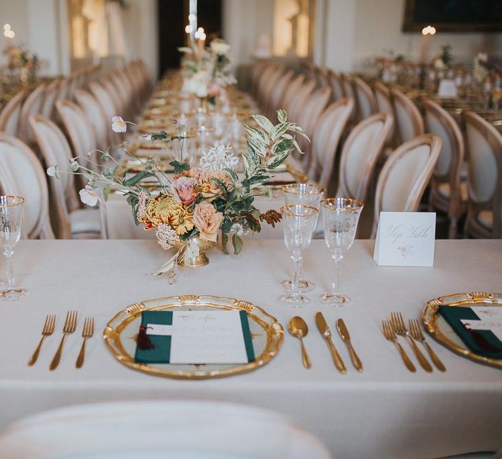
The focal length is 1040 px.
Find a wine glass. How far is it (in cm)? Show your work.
Pixel: (304, 199)
Edges: (299, 287), (304, 183)
Size in pixels = sqrt((304 - 299)**2 + (287 - 183)**2) = 104 px
True size ~ 21.9 cm
Depth = focal length * true size / size in pixels = 1040 * 21.9 / 104 = 219.0 cm
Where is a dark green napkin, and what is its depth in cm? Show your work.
Pixel: (164, 341)
Edges: (137, 345), (250, 334)
Size in pixels = sqrt((250 - 137)**2 + (345 - 334)**2) = 114 px
True size ~ 20.0 cm
Depth = focal length * true size / size in pixels = 1040 * 20.0 / 114 = 182.5 cm
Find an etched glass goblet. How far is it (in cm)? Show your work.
Pixel: (339, 239)
Edges: (334, 305), (342, 197)
Size in pixels = sqrt((342 - 334)**2 + (305 - 197)**2) = 108 px
True size ~ 21.2 cm
Depth = focal length * true size / size in pixels = 1040 * 21.2 / 108 = 204.1 cm
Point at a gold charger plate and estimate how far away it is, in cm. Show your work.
Pixel: (131, 327)
Edges: (103, 335), (282, 336)
Size in pixels = sqrt((282 - 103)**2 + (336 - 335)**2) = 179 px
True size ~ 32.4 cm
Depth = focal length * true size / size in pixels = 1040 * 32.4 / 179 = 188.2 cm
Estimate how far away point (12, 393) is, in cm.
173.9
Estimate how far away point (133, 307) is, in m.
1.972
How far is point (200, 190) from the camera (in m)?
2.159
